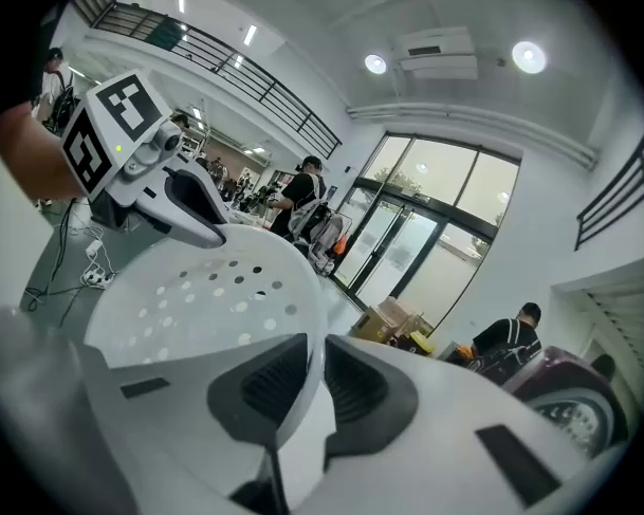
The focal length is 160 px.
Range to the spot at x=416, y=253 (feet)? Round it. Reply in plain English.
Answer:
The depth is 9 ft.
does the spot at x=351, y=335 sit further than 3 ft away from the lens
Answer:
yes
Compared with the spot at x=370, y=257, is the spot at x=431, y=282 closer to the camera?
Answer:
yes
